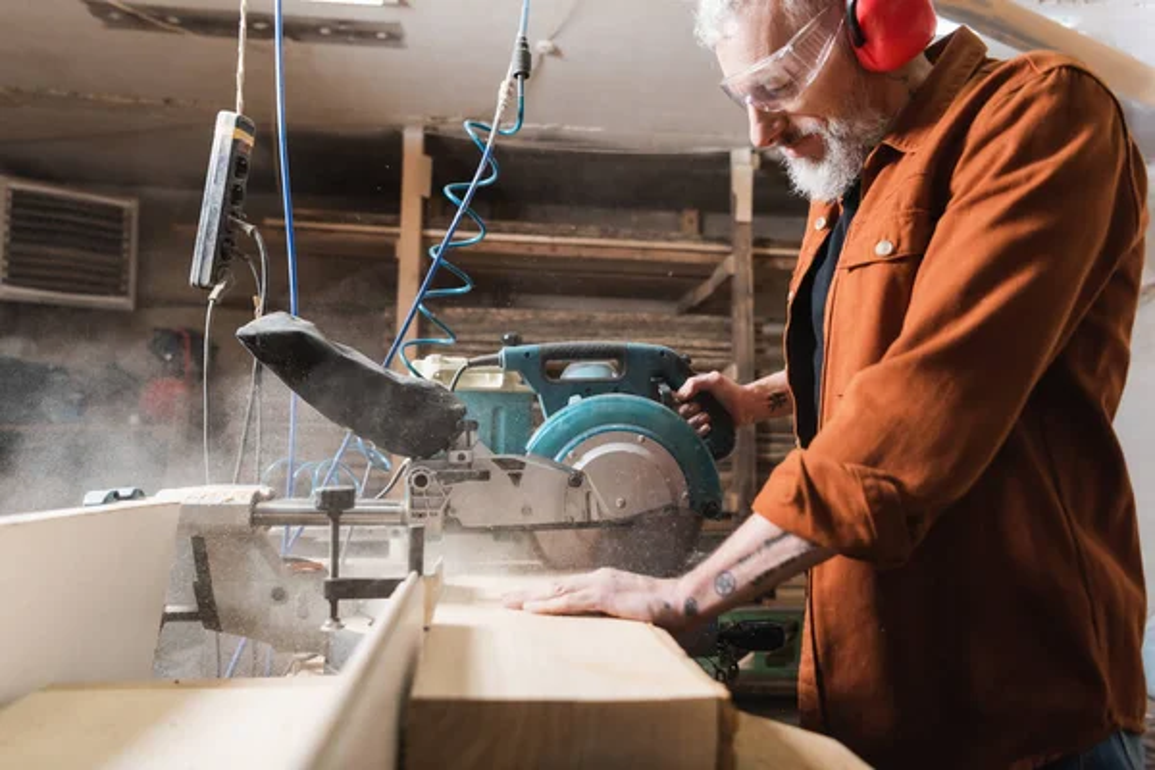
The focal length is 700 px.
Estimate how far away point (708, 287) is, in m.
2.76
